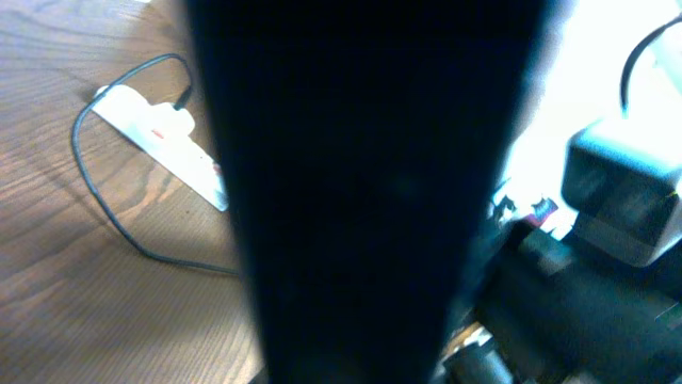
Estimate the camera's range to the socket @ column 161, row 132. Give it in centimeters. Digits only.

41.3

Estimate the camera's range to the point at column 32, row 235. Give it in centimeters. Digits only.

27.3

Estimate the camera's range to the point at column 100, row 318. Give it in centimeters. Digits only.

27.0

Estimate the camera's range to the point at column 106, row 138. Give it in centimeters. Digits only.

40.5

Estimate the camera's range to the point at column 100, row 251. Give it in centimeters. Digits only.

30.7

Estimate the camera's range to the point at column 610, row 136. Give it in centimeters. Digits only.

12.4

